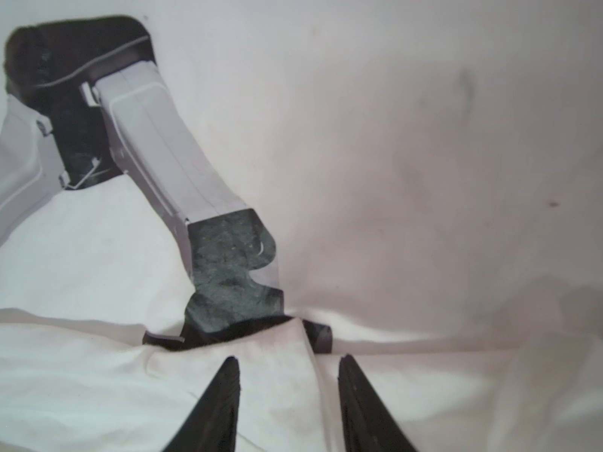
### distance camera the point at (228, 367)
A: 3 inches
B: 5 inches
C: 14 inches
D: 8 inches
A

### Range to the point at (266, 124)?
A: 4 inches
B: 8 inches
A

### I'd like the distance from the camera to the point at (64, 142).
A: 1 inch
B: 2 inches
C: 4 inches
C

### how far past the point at (544, 254) is the point at (106, 390), depth-wise
A: 4 inches
B: 2 inches
C: 3 inches
B

### Checking: how far is the point at (338, 260) from my camera right now?
A: 2 inches
B: 4 inches
B

